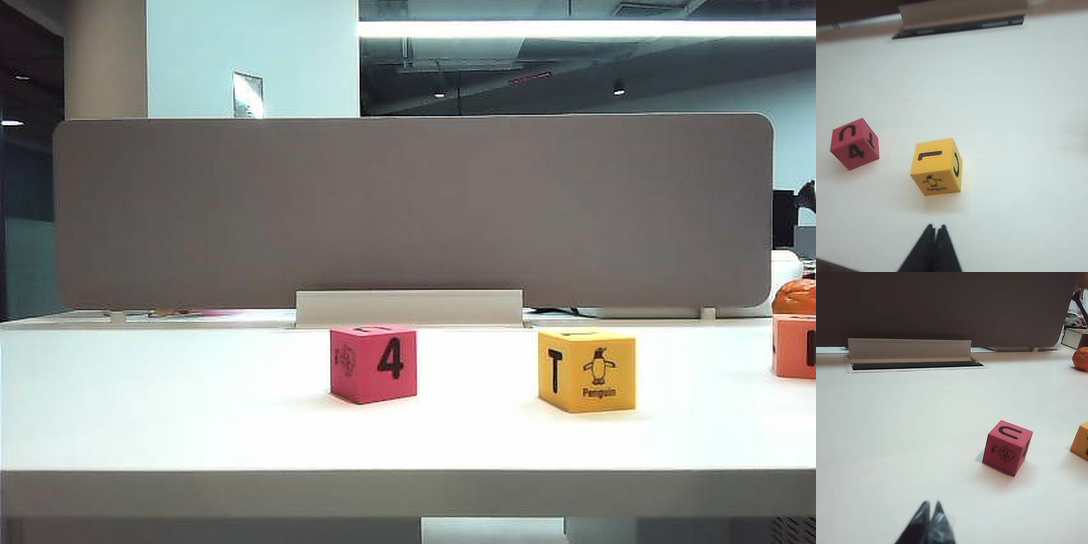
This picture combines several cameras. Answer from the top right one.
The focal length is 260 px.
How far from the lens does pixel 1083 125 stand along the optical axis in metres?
0.345

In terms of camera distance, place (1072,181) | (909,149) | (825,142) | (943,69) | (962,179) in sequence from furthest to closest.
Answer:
(943,69) > (825,142) > (909,149) > (962,179) > (1072,181)

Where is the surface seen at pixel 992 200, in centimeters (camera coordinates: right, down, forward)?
(4.9, 7.8, 30.8)

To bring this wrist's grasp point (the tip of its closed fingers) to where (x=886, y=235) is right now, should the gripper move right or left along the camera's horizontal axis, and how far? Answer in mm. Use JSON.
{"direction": "left", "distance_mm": 74}

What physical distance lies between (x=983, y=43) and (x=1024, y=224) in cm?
42.6

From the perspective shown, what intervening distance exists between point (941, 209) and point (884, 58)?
48.6 centimetres

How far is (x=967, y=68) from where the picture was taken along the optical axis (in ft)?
1.727

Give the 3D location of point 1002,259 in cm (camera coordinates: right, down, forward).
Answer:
(5.1, 12.5, 26.1)

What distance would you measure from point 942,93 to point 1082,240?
0.335 metres

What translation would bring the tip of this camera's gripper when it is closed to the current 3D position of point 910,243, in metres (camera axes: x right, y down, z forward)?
(-0.042, 0.088, 0.206)

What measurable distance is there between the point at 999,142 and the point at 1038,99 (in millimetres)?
104

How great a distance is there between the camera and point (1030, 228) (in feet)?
0.898

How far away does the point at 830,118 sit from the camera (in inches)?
21.27

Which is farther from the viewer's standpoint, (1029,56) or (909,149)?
(1029,56)

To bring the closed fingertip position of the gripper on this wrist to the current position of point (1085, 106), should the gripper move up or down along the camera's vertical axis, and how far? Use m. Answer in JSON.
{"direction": "up", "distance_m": 0.080}

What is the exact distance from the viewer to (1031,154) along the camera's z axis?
0.337 metres

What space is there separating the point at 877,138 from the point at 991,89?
216 mm

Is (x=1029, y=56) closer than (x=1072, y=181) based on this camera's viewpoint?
No

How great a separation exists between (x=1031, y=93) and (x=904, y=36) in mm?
462

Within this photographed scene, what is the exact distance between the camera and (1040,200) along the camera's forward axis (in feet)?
0.957

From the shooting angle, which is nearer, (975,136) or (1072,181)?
(1072,181)

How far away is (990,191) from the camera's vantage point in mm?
317

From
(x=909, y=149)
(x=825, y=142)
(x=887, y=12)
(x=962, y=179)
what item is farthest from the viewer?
(x=887, y=12)

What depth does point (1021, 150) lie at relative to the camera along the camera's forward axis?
0.346m

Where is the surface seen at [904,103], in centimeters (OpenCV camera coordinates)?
(-9.3, -6.5, 50.6)

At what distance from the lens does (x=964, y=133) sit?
400 millimetres

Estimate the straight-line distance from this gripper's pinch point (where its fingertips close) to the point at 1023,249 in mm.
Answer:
199
